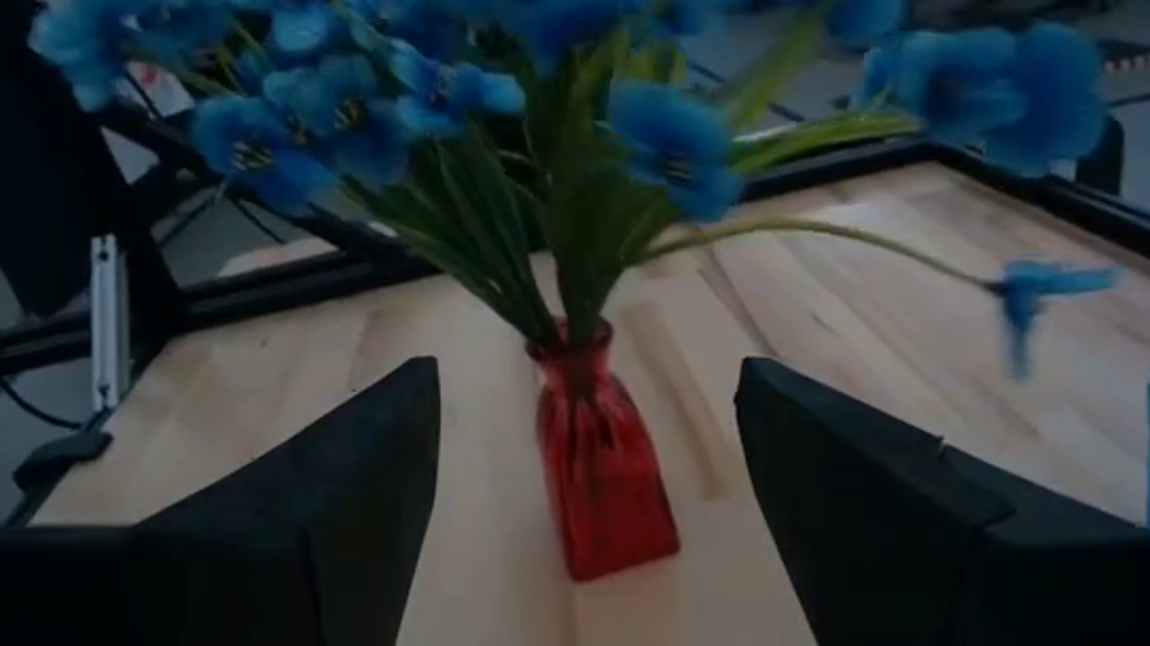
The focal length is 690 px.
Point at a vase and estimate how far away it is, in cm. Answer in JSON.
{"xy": [602, 473], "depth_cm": 28.8}
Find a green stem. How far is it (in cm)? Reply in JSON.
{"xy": [922, 257], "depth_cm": 47.7}
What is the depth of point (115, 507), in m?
0.420
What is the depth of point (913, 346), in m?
0.396
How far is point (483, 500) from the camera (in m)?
0.360
